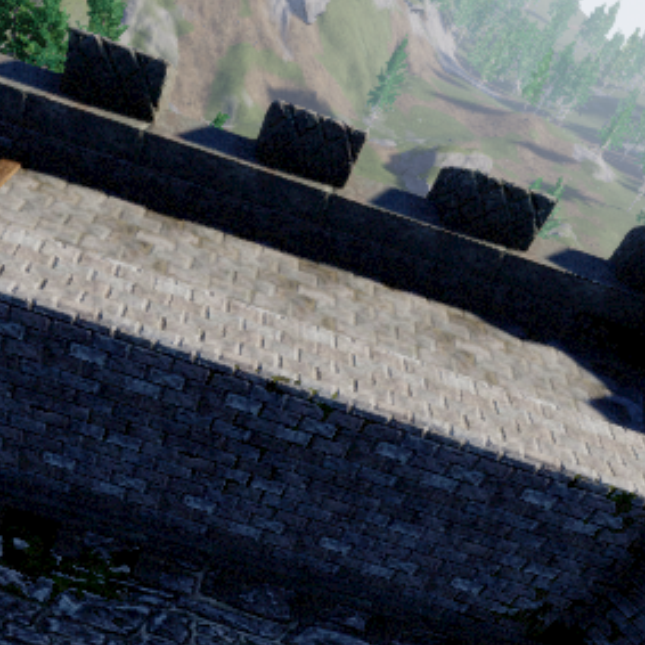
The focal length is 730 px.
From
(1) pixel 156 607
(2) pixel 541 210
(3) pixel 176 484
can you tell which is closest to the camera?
(3) pixel 176 484

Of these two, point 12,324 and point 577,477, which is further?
point 577,477

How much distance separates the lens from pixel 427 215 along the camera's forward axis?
421 inches

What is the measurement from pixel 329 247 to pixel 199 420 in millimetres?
4330

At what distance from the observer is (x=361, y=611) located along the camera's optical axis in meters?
9.52

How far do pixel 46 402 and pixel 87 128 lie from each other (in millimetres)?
4253

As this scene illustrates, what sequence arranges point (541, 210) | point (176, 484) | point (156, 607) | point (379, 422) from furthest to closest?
point (541, 210), point (156, 607), point (176, 484), point (379, 422)

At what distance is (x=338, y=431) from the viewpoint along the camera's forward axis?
7.06 m

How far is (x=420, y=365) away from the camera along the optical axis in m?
7.69

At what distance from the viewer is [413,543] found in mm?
7957

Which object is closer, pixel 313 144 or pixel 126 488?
pixel 126 488

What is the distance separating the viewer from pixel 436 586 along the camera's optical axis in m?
8.36

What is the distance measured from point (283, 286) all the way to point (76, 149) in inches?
135

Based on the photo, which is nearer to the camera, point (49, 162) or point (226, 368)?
point (226, 368)

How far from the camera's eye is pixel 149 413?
7.00 meters

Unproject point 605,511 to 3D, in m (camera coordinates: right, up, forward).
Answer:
(2.71, -1.79, 7.57)

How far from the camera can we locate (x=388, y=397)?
23.2 feet

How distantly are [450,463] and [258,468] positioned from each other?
1856 mm

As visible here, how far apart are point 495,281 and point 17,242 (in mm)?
6918

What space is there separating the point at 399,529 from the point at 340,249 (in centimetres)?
429

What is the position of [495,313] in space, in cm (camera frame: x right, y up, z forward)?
(257, 19, 1136)

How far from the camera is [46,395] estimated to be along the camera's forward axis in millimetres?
6899

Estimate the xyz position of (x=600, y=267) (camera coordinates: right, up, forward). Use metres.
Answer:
(4.18, 0.89, 11.50)
